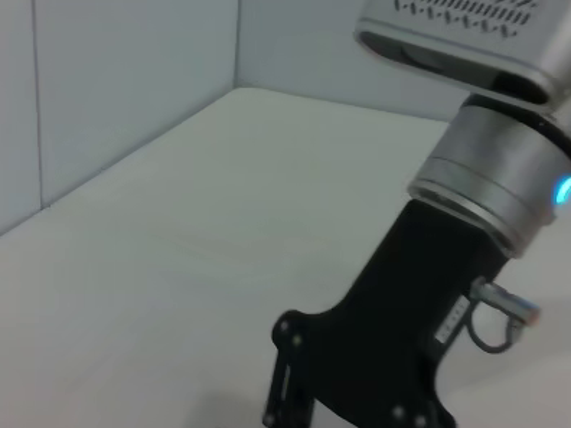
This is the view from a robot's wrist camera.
What distance separates the spot at pixel 390,95 from the camera in cm? Return JSON.
=> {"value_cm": 98.9}
In the actual world, the spot at pixel 382,222 is how far from the spot at pixel 390,95 in cm? Return JSON.
=> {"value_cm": 28.3}
From where the camera stands, is the spot at pixel 366,327 or the spot at pixel 528,333 closer? Return JSON.
=> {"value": "spot at pixel 366,327"}
quick q: the spot at pixel 335,13 under 46 cm from the cam? Return JSON.
=> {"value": false}
I'd like the distance from the camera to the spot at pixel 382,222. In cm, please. Return JSON.
=> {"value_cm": 74.5}
What depth would a depth sensor at the camera report for the spot at pixel 100,248 in cm? Return JSON.
=> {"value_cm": 65.9}
Camera distance of the spot at pixel 332,85 in cm? Return JSON.
=> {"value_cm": 100.5}
How long would a straight line from the spot at pixel 332,85 to the spot at pixel 528,333 be in cm? Return JSON.
=> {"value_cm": 46.9}
